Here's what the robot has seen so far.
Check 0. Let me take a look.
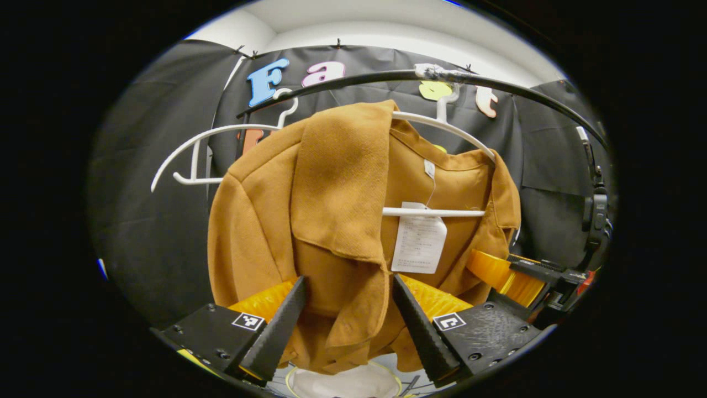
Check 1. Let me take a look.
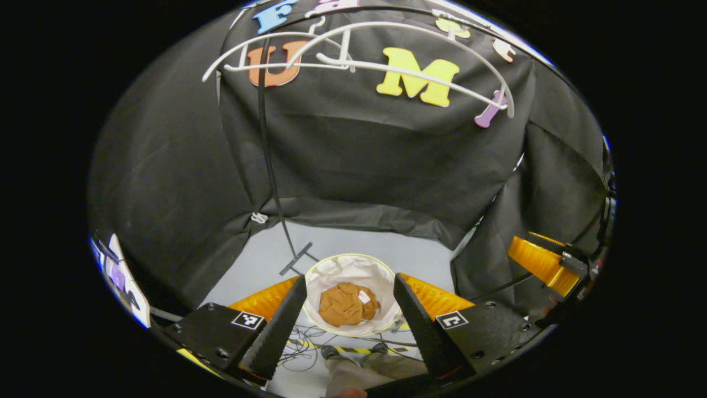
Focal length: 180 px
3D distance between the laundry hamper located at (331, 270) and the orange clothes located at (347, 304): 17.3 cm
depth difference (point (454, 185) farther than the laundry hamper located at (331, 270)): 24.6 cm
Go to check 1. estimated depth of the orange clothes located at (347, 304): 59.2 cm
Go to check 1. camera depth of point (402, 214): 112.9 cm
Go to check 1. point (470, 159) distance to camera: 76.2 cm
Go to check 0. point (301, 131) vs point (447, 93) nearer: point (301, 131)
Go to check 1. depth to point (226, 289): 77.2 cm
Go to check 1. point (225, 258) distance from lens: 93.1 cm
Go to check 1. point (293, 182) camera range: 99.9 cm
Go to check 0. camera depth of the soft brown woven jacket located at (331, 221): 10.1 cm
